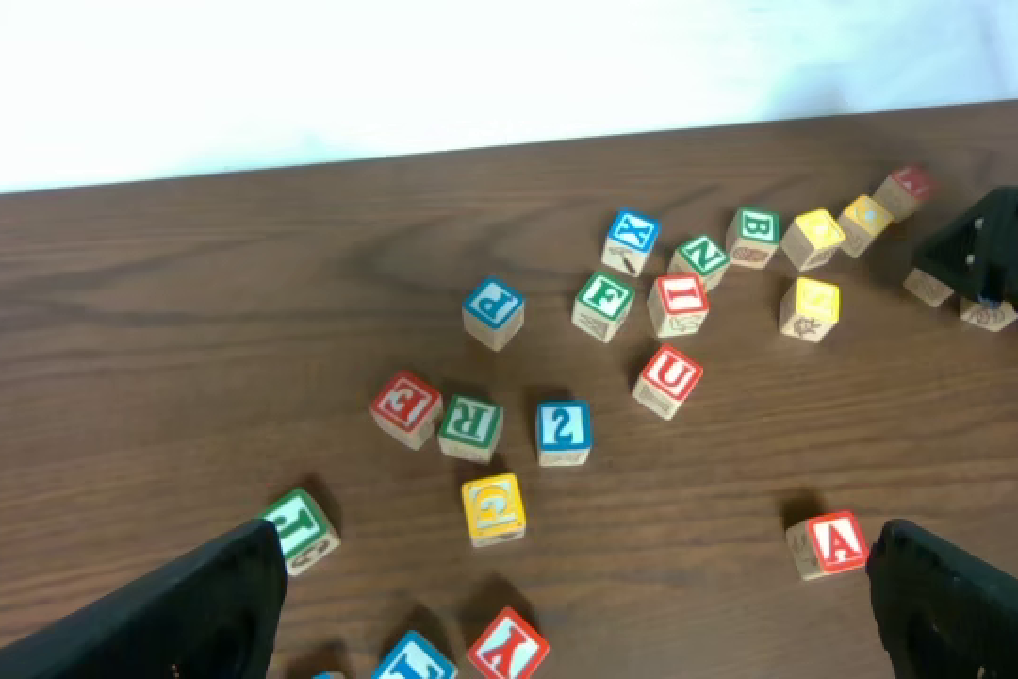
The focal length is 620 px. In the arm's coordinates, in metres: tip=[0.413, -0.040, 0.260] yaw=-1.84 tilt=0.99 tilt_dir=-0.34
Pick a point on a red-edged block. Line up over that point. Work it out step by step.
Red-edged block: at (406, 408)
Going straight down, the gripper lands at: (514, 650)
Gap right in the picture ≈ -0.069 m
Gap up in the picture ≈ 0.123 m
Picture right, in the arm's axes = (cos(yaw), sin(yaw)) = (cos(-1.84), sin(-1.84)) = (-0.266, -0.964)
Picture up, in the arm's axes = (-sin(yaw), cos(yaw)) = (0.964, -0.266)
Move = gap right · picture right + gap up · picture up = -0.069 · (-0.266, -0.964) + 0.123 · (0.964, -0.266) = (0.137, 0.034) m
Target = tip + move = (0.413, -0.040) + (0.137, 0.034) = (0.550, -0.006) m
Length of the move = √(0.137² + 0.034²) = 0.141 m
Lined up to begin with (within 0.02 m)? 0.141 ≥ 0.02, so no
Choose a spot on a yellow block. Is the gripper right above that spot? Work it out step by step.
Yellow block: at (817, 295)
Going straight down, the gripper lands at: (514, 650)
Gap right in the picture ≈ 0.192 m
Gap up in the picture ≈ 0.219 m
Picture right, in the arm's axes = (cos(yaw), sin(yaw)) = (cos(-1.84), sin(-1.84)) = (-0.266, -0.964)
Picture up, in the arm's axes = (-sin(yaw), cos(yaw)) = (0.964, -0.266)
Move = gap right · picture right + gap up · picture up = 0.192 · (-0.266, -0.964) + 0.219 · (0.964, -0.266) = (0.160, -0.243) m
Target = tip + move = (0.413, -0.040) + (0.160, -0.243) = (0.573, -0.283) m
Length of the move = √(0.160² + (-0.243)²) = 0.291 m
Lined up (within 0.02 m)? 0.291 ≥ 0.02, so no
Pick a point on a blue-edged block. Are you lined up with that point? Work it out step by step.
Blue-edged block: at (410, 651)
Going straight down, the gripper lands at: (514, 650)
Gap right in the picture ≈ -0.050 m
Gap up in the picture ≈ -0.001 m
Picture right, in the arm's axes = (cos(yaw), sin(yaw)) = (cos(-1.84), sin(-1.84)) = (-0.266, -0.964)
Picture up, in the arm's axes = (-sin(yaw), cos(yaw)) = (0.964, -0.266)
Move = gap right · picture right + gap up · picture up = -0.050 · (-0.266, -0.964) + (-0.001) · (0.964, -0.266) = (0.012, 0.048) m
Target = tip + move = (0.413, -0.040) + (0.012, 0.048) = (0.425, 0.008) m
Length of the move = √(0.012² + 0.048²) = 0.049 m
Lined up (within 0.02 m)? 0.049 ≥ 0.02, so no
